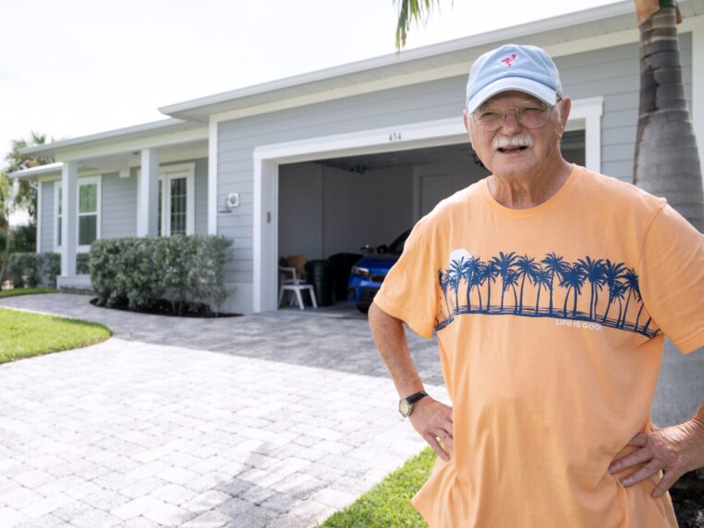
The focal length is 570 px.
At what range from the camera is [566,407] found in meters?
1.24

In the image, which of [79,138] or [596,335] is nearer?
[596,335]

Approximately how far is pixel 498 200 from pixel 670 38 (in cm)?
223

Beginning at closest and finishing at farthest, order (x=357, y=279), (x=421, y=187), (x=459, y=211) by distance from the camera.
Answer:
1. (x=459, y=211)
2. (x=357, y=279)
3. (x=421, y=187)

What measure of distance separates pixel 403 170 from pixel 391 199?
0.96m

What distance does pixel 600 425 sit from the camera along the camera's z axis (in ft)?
4.04

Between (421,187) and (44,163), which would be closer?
(421,187)

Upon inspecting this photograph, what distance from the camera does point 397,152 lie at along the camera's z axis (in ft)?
42.9

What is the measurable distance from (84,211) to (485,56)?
1659cm

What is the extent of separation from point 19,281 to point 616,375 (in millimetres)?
18502

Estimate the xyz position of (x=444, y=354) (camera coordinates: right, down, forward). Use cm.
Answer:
(26, 25, 156)

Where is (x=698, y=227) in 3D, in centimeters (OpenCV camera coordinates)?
(179, -19, 292)

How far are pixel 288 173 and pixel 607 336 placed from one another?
12005mm

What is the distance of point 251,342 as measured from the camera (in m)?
7.36

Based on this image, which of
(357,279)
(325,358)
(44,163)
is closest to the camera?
(325,358)

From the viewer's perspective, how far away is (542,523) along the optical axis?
1262mm

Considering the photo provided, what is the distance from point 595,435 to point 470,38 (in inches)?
267

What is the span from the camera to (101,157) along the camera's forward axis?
44.2 ft

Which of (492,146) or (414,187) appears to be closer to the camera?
(492,146)

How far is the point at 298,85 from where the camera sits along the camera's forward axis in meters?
8.95

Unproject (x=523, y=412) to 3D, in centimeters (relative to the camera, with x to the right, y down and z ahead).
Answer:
(39, 33, 127)

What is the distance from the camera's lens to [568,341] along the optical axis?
1.26m

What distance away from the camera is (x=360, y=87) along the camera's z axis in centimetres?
882
